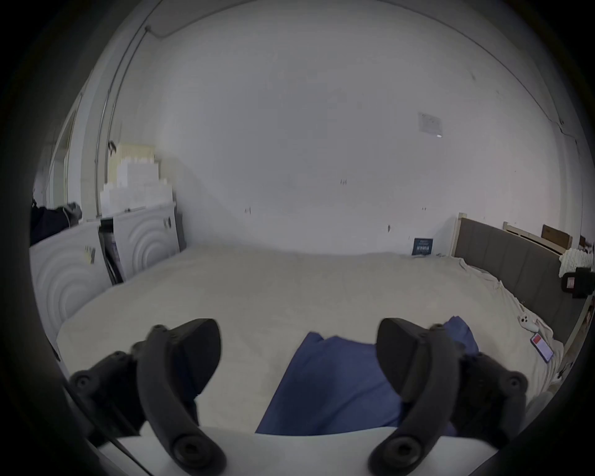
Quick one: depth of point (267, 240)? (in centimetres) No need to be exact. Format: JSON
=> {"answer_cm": 125}
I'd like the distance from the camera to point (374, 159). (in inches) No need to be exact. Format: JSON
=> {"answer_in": 40}
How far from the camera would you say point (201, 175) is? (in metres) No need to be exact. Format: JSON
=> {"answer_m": 1.17}
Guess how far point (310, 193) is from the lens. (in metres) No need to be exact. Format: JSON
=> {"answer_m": 1.12}
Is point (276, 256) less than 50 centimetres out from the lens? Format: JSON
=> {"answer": false}
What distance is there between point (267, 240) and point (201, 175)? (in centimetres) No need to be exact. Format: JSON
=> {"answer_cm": 73}
